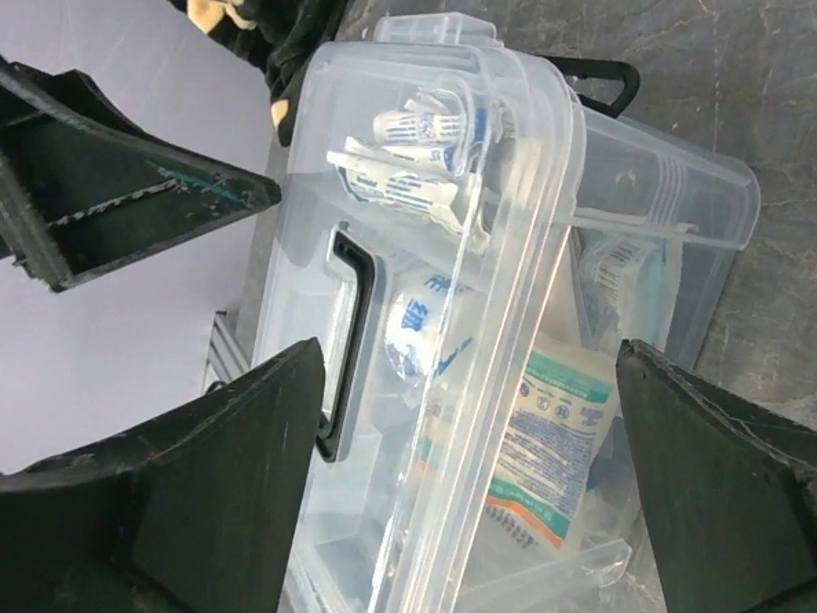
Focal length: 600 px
the black handle at (350, 254) forward separation from the jaw tips along the tool axis = 6.1 centimetres
the lid at (436, 164) horizontal side vs hand = left
the black handle at (350, 254) L/R of the gripper = left
the lid at (436, 164) range from camera = 19.2 centimetres
